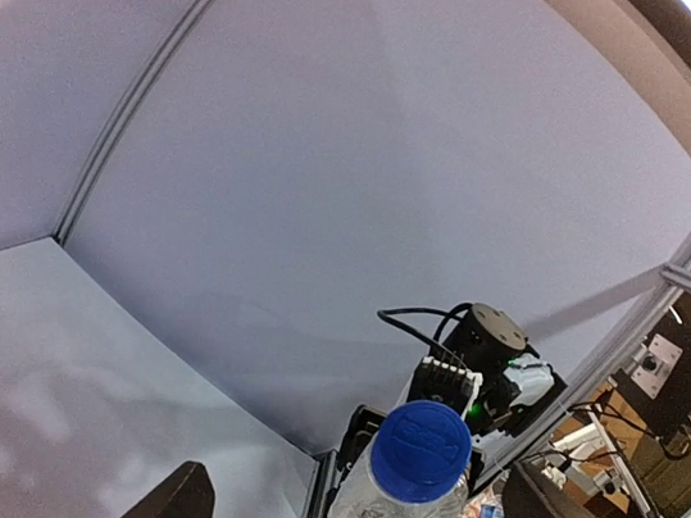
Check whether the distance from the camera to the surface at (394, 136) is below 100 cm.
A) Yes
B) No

A) Yes

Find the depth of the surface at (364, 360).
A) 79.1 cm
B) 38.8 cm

A) 79.1 cm

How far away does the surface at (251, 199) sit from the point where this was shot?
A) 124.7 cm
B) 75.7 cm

B) 75.7 cm

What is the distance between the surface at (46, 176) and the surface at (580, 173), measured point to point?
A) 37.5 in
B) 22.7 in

A) 37.5 in

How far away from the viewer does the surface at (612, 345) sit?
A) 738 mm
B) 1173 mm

A) 738 mm

